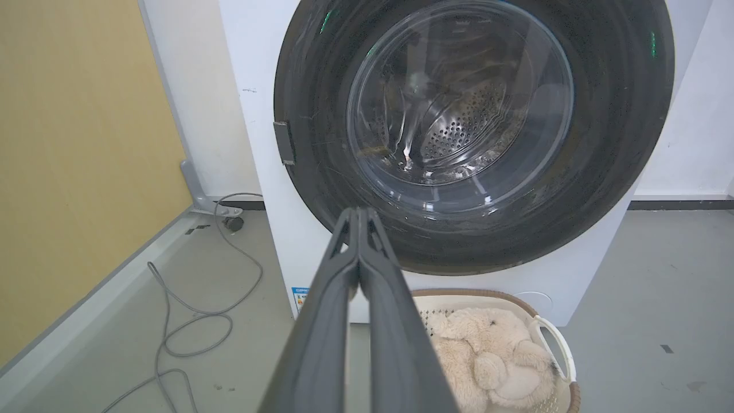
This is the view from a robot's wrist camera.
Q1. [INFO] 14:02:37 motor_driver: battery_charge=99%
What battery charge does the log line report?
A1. 99%

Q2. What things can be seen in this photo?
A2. I can see a washing machine, a basket holding something fluffy, a grey cable, a yellowish panel, the floor and the gripper.

Q3. The cream plastic basket at <566, 355> — depth?
A3. 413 mm.

Q4. Measure how far the cream plastic basket at <566, 355> and pixel <312, 175> are from each other.
A4. 474 mm.

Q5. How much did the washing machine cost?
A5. The photo can't tell me what the washing machine cost.

Q6. How far is the yellow panel at <69, 160> from the white washing machine at <252, 115>?
A6. 609 mm.

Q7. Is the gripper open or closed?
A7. The gripper looks closed, with its finger tips together.

Q8. Quick one: depth of the white washing machine at <252, 115>?
A8. 415 mm.

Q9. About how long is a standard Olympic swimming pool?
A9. An Olympic swimming pool is 50 metres long.

